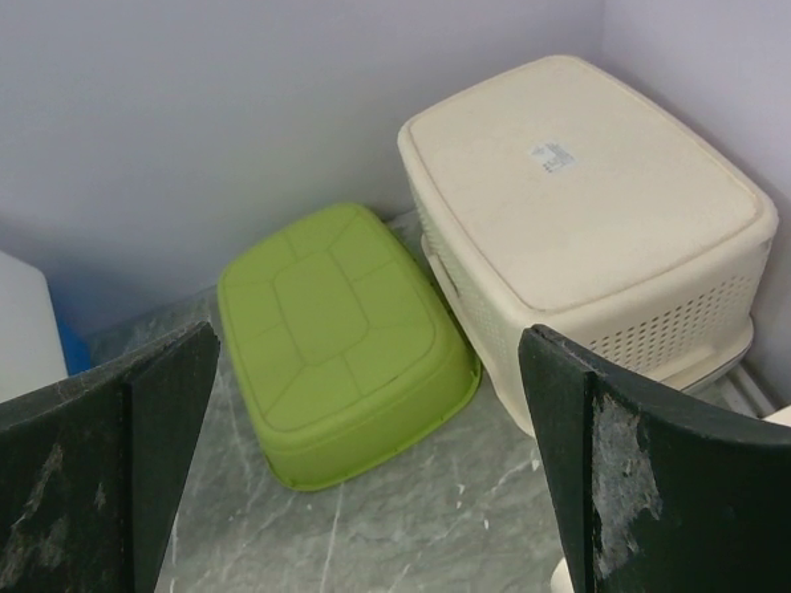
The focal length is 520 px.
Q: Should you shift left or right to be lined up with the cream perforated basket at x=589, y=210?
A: Right.
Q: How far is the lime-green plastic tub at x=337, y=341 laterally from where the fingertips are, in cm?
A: That's 5.3 centimeters left.
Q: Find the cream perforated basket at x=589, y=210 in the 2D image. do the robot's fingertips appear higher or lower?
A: The robot's fingertips are lower in the 2D image.
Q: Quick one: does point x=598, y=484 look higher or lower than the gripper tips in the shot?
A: In the shot, point x=598, y=484 appears lower than the gripper tips.
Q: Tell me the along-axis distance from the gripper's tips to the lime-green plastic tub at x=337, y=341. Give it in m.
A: Something like 0.227 meters.
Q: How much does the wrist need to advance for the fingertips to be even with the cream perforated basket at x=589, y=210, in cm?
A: The cream perforated basket at x=589, y=210 is 24.4 centimeters ahead.
